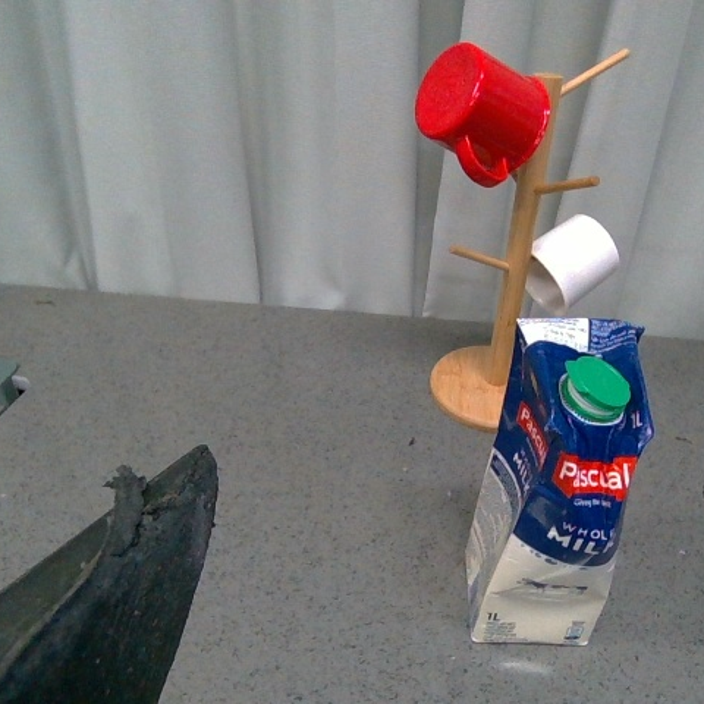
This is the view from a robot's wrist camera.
Of the statements the green cap at <594, 387> is nearer or the cup is nearer, regarding closeness to the lens, which one is an error?
Answer: the cup is nearer
If a horizontal line sweeps down the photo from its top edge, which would it touch first, the cup or the green cap at <594, 387>?
Answer: the cup
If the green cap at <594, 387> and the cup were slid sideways until both sat on one line of sight from the camera, which would block the view of the other, the cup or the green cap at <594, 387>?
Answer: the green cap
From the camera's view, which side of the green cap at <594, 387> should I push, left or right, to slide it away from the red mug?
Answer: left
With image x growing to the right, if the target is the green cap at <594, 387> and the gripper is at the red mug, is the error (target x minus gripper x) positive or negative?
Answer: positive
If you swept your gaze across the photo from one side edge to the other, which edge, right or left, should you start from to reach the milk carton at <574, 431> as early as possible?
Answer: right
